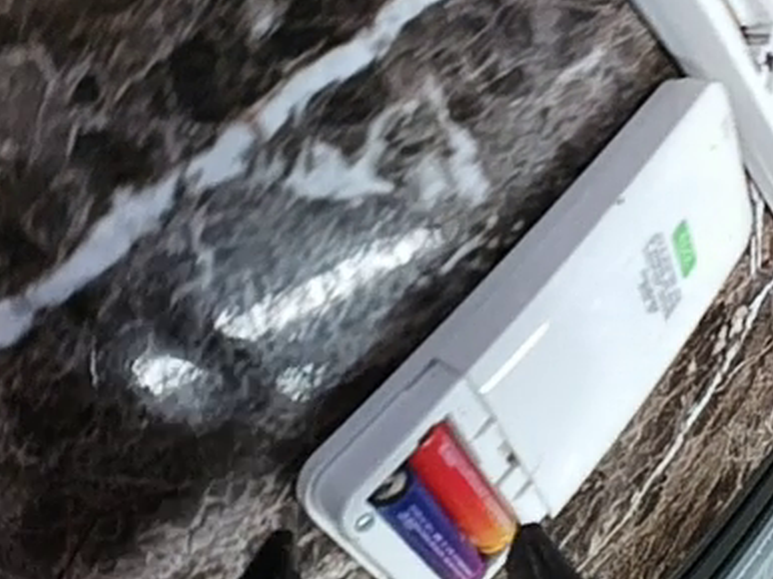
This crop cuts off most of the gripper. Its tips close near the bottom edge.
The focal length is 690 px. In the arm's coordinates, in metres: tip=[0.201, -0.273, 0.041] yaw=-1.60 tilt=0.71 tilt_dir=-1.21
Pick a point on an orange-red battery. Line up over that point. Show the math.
Orange-red battery: pixel (442, 466)
Where the gripper would land: (338, 502)
Error right in the picture ≈ 0.021 m
Error up in the picture ≈ 0.001 m
Picture right, in the arm's axes = (cos(yaw), sin(yaw)) = (cos(-1.60), sin(-1.60)) = (-0.029, -1.000)
Picture up, in the arm's axes = (-sin(yaw), cos(yaw)) = (1.000, -0.029)
Move = error right × picture right + error up × picture up = 0.021 × (-0.029, -1.000) + 0.001 × (1.000, -0.029) = (0.000, -0.021) m
New position = tip + move = (0.201, -0.273) + (0.000, -0.021) = (0.201, -0.294) m
Distance to move = √(0.000² + (-0.021)²) = 0.021 m
Already lined up (within 0.02 m)? 0.021 ≥ 0.02, so no
